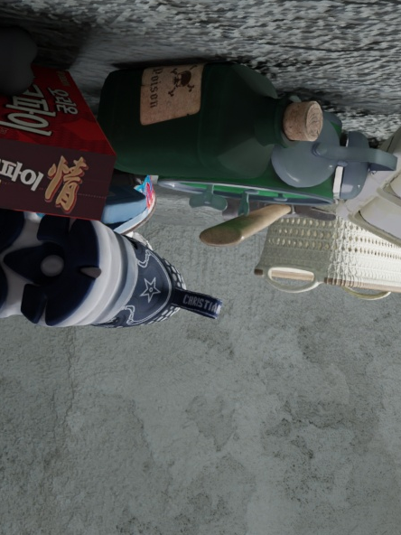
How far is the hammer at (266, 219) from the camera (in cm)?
72.5
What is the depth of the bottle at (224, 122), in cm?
48.3
